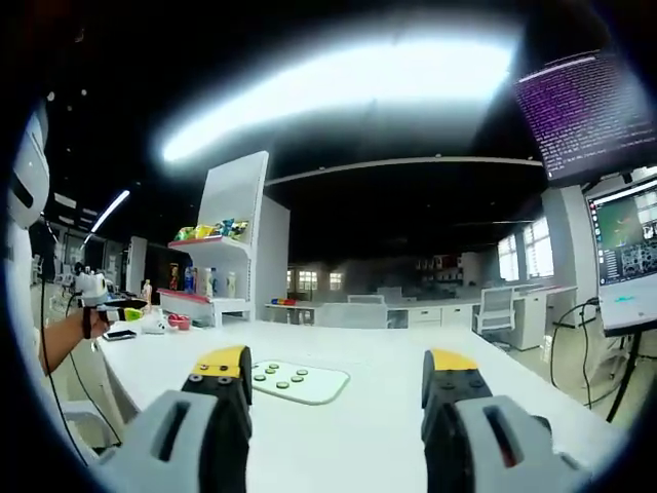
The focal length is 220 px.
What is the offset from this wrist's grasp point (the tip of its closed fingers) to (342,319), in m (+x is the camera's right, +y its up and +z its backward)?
(0.005, -0.409, -1.212)

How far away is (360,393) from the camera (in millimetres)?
409

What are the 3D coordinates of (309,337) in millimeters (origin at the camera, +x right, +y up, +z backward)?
(-150, -444, -1002)

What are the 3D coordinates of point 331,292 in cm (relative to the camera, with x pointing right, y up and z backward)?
(-18.2, -92.6, -444.6)

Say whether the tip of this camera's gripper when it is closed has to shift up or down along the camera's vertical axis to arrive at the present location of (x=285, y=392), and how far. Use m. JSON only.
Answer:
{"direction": "down", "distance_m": 0.267}

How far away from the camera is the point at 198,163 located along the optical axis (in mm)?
2769

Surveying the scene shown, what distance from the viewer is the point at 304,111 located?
2158mm

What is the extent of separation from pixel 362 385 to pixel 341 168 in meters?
2.97

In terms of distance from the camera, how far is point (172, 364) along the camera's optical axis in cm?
41.5

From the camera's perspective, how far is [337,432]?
0.849 feet

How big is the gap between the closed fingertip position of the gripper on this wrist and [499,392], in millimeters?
439

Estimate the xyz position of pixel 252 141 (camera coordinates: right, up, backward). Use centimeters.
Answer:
(-121.0, 146.6, -255.4)

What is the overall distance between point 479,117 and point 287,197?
3.65 metres

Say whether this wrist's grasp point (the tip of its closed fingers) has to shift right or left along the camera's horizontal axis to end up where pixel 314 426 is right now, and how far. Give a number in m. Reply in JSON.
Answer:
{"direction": "left", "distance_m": 0.055}

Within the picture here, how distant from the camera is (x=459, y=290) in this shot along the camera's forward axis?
3.88 m

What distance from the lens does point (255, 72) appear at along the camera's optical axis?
4.263 feet

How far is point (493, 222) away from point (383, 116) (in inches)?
140.57

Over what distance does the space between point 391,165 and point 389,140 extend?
0.66 meters

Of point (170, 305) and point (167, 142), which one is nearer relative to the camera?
point (170, 305)

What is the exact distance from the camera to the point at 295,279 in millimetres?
4649

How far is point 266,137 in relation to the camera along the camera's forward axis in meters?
2.51

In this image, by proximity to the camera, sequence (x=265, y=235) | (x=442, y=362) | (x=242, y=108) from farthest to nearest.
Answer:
(x=265, y=235) > (x=242, y=108) > (x=442, y=362)

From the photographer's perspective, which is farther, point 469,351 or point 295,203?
point 295,203

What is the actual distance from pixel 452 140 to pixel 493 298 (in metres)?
2.06

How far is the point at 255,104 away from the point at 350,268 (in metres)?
3.56

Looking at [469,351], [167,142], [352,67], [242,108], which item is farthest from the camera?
[167,142]

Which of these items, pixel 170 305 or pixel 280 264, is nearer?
pixel 170 305
